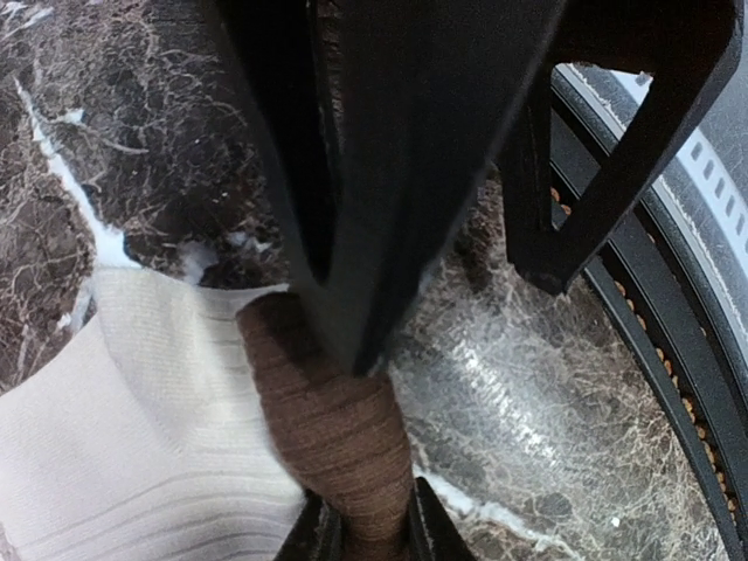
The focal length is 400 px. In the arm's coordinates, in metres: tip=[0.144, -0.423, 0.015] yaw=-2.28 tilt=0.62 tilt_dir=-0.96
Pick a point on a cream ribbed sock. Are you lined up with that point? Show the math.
Cream ribbed sock: pixel (136, 450)
Going straight down, the gripper lands at: (370, 487)
Error right in the picture ≈ -0.062 m
Error up in the picture ≈ 0.010 m
Picture right, in the arm's axes = (cos(yaw), sin(yaw)) = (cos(-2.28), sin(-2.28)) = (-0.651, -0.759)
Picture up, in the arm's axes = (-sin(yaw), cos(yaw)) = (0.759, -0.651)
Move = error right × picture right + error up × picture up = -0.062 × (-0.651, -0.759) + 0.010 × (0.759, -0.651) = (0.048, 0.041) m
Goal = tip + move = (0.144, -0.423) + (0.048, 0.041) = (0.192, -0.382) m
Distance to move = √(0.048² + 0.041²) = 0.063 m
Lined up (within 0.02 m)? 0.063 ≥ 0.02, so no
